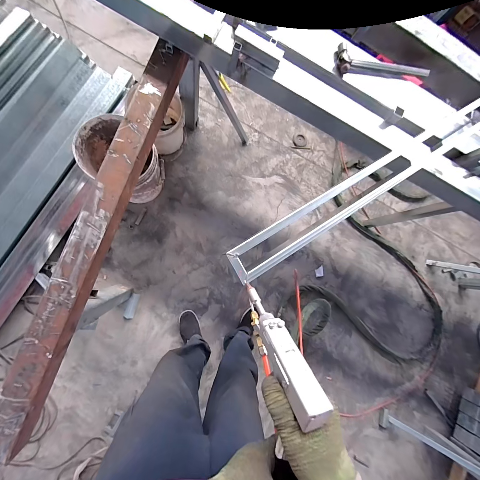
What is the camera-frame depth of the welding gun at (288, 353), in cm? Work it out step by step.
Opposite edges: (248, 285), (320, 427)
Real size across the view ≈ 24.5 cm
Size in the image = √((320 - 248)² + (427 - 285)²) = 159 px
Focal length ≈ 230 px
Distance from the camera = focal length × real size / size in the image = 230 × 24.5 / 159 = 35.4 cm
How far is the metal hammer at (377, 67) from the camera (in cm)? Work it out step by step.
Opposite edges: (337, 48), (427, 77)
Real size across the view ≈ 31.4 cm
Size in the image = √((427 - 337)² + (77 - 48)²) = 95 px
Distance from the camera = focal length × real size / size in the image = 230 × 31.4 / 95 = 76.0 cm
